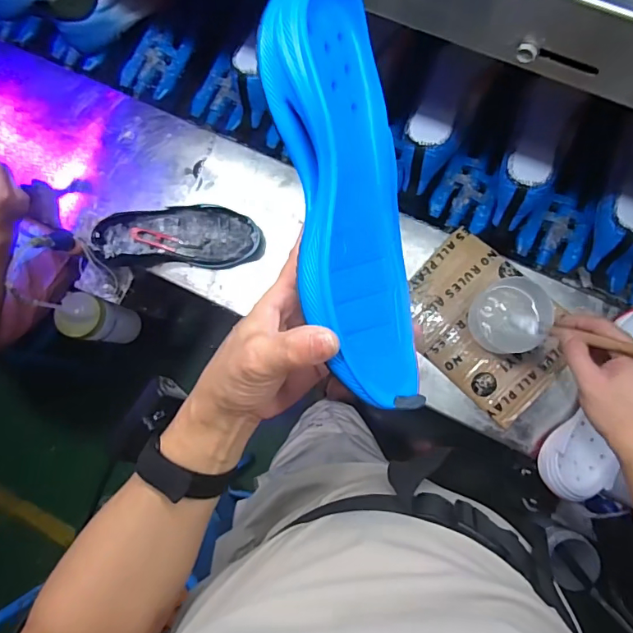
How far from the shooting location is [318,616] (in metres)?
0.239

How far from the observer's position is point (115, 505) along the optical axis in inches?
14.08

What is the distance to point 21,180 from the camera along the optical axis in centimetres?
76.6

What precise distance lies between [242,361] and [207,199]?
20.37 inches

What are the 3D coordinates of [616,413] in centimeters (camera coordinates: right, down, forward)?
(26.8, 8.6, 40.7)

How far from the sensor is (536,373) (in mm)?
632

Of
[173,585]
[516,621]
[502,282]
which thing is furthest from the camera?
[502,282]

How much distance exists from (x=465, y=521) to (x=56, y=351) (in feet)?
4.176

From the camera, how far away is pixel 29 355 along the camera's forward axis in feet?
4.279

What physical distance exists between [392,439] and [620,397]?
44.09 inches

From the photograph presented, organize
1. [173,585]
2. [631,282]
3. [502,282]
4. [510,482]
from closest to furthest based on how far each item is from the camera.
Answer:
1. [173,585]
2. [502,282]
3. [631,282]
4. [510,482]

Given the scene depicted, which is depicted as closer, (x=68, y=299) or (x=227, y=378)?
(x=227, y=378)

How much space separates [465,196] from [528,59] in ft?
1.210

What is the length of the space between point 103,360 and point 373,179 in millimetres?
1284

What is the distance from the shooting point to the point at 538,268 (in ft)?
2.273

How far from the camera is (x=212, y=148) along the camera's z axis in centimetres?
75.0

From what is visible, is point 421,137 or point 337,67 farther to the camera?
point 421,137

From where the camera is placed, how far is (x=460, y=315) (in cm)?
65.3

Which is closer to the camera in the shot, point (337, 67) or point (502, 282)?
point (337, 67)

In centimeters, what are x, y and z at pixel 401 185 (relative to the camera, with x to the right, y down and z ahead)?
(13.1, -20.0, 70.7)

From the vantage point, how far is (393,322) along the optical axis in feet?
1.130

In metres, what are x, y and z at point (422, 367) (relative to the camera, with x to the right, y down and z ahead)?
(0.151, 0.072, 0.659)
